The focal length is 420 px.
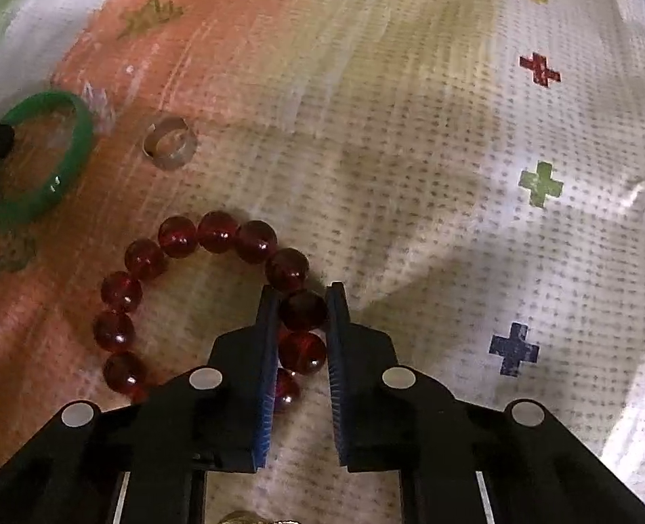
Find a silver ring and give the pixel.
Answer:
(168, 144)

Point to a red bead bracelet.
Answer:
(216, 232)

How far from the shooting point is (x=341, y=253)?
12.6 cm

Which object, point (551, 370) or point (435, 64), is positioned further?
point (435, 64)

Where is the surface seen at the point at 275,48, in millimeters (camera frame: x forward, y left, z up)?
(155, 19, 87)

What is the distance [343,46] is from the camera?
153mm

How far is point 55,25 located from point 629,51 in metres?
0.314

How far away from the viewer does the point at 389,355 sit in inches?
3.75

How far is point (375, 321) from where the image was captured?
12.0cm

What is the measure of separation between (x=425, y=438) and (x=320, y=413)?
50mm

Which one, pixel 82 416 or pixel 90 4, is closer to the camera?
pixel 82 416

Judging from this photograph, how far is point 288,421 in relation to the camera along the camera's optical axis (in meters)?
0.112

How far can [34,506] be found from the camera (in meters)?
0.048

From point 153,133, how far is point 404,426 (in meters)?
0.134

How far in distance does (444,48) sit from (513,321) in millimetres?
111

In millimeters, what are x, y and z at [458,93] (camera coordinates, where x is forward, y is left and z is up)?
(141, -52, 61)

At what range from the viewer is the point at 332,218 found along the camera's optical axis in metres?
0.130

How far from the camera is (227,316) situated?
0.123 m

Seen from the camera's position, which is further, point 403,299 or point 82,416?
point 403,299
